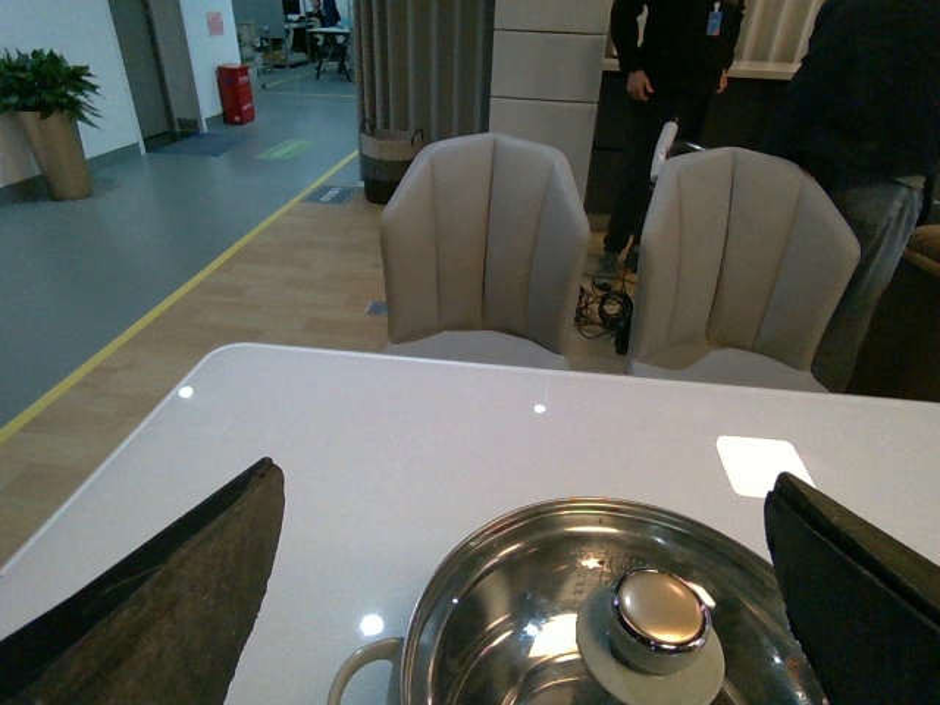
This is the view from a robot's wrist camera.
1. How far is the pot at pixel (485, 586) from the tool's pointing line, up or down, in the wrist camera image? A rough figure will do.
0.23 meters down
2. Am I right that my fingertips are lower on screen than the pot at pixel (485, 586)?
no
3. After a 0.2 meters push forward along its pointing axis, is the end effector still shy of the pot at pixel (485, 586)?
no
